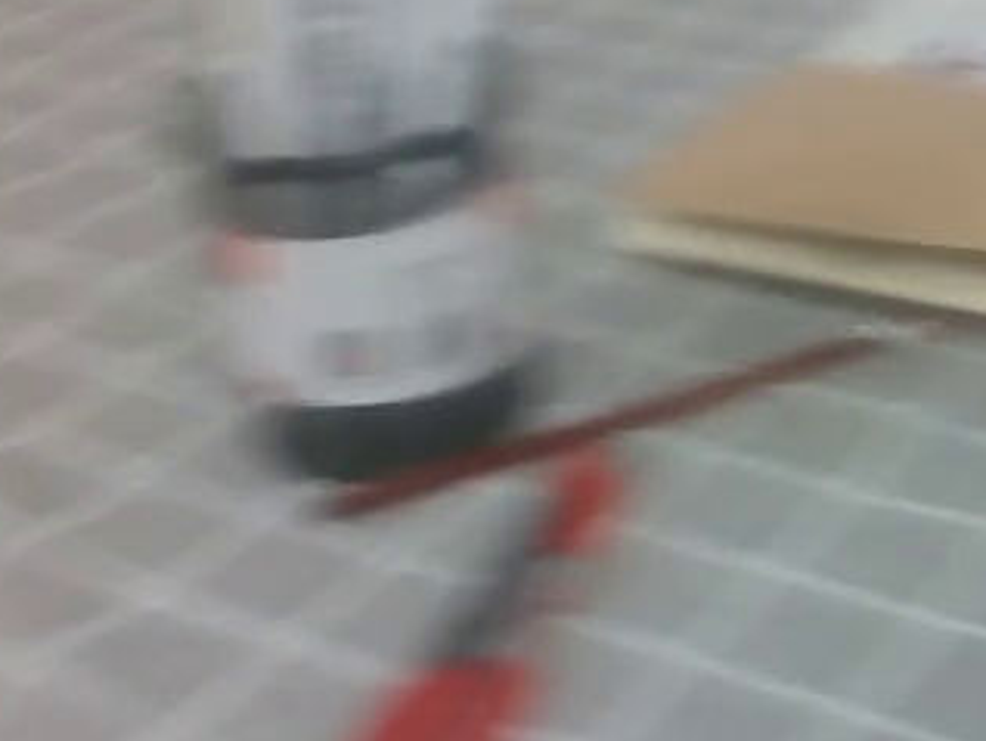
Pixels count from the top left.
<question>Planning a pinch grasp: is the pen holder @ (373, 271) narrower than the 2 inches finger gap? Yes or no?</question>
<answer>no</answer>
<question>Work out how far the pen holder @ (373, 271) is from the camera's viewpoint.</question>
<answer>Depth: 0.494 meters.</answer>
